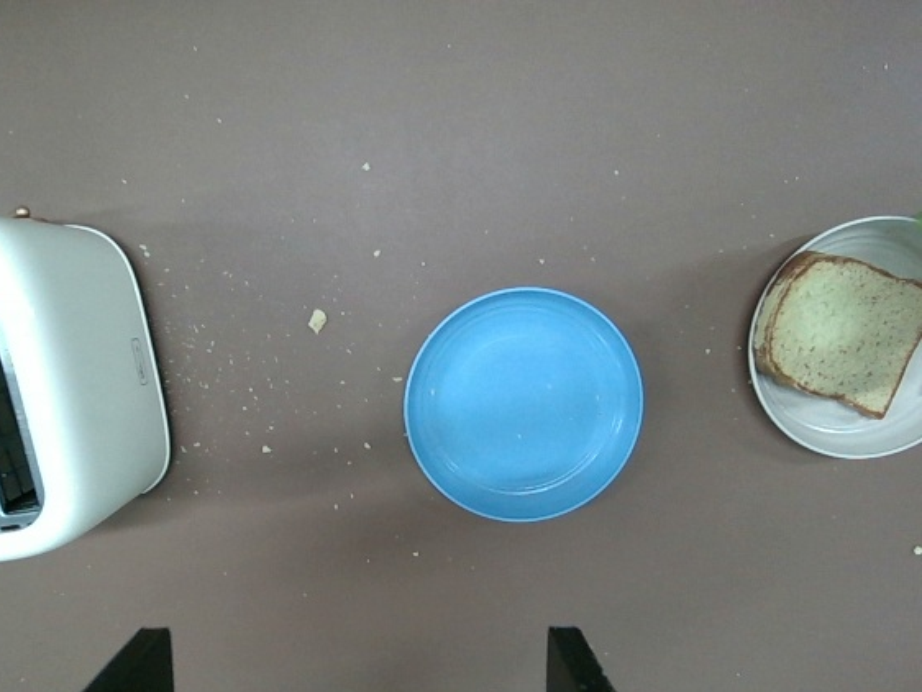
Prompt: If this photo were cropped to just its right half, would most of the toaster survive the crop?
Response: no

Prompt: After a horizontal flip of this photo, the toaster would be on which side of the gripper: left or right?
Response: right

